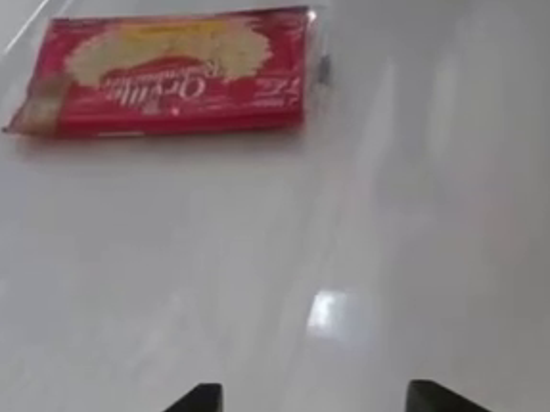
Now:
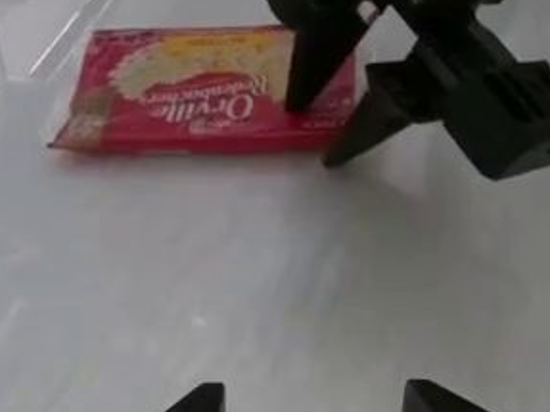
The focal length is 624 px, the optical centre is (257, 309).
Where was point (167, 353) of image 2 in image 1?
[136, 334]
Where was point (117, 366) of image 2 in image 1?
[88, 348]
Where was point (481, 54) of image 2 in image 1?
moved
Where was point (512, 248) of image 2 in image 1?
[464, 231]
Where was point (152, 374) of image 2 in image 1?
[121, 355]
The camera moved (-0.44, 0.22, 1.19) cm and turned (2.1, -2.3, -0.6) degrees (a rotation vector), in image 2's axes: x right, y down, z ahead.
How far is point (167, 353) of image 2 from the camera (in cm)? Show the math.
Match in image 1: (136, 334)
Lens distortion: small
Without the rotation = (136, 334) rotated by (-2.1, 2.3, 0.6) degrees = (161, 356)
Disparity in x = 161 − 167 = -6 px, too small to triangulate
Depth ≈ 25.8 cm
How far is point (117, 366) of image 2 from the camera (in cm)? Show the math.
Match in image 1: (88, 348)
Lens distortion: small
Without the rotation = (88, 348) rotated by (-2.1, 2.3, 0.6) degrees = (114, 369)
Disparity in x = 114 − 117 = -3 px, too small to triangulate
Depth ≈ 25.7 cm
